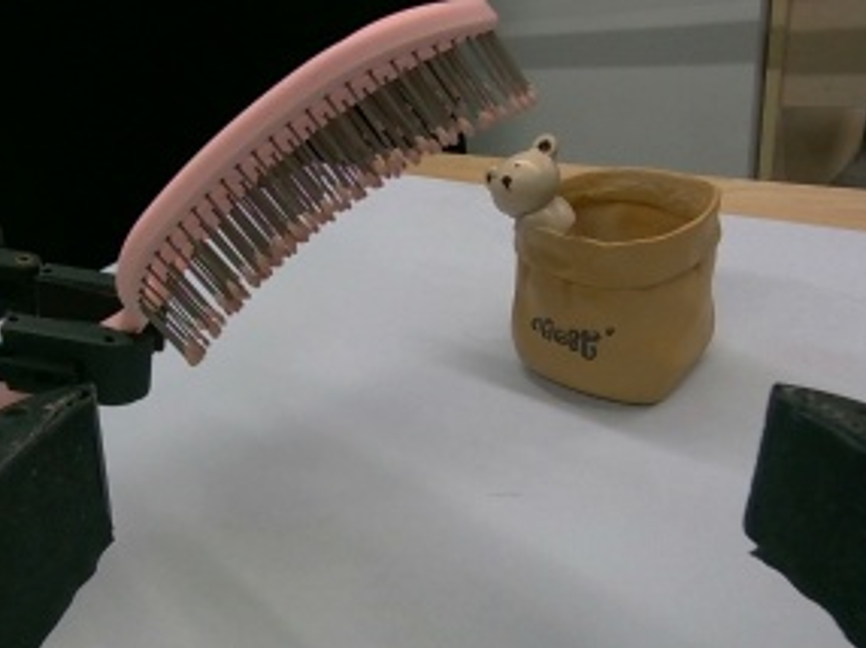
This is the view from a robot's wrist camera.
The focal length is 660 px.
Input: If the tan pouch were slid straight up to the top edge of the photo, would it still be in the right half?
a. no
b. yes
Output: b
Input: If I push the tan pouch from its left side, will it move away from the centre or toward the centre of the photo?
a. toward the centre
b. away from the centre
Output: b
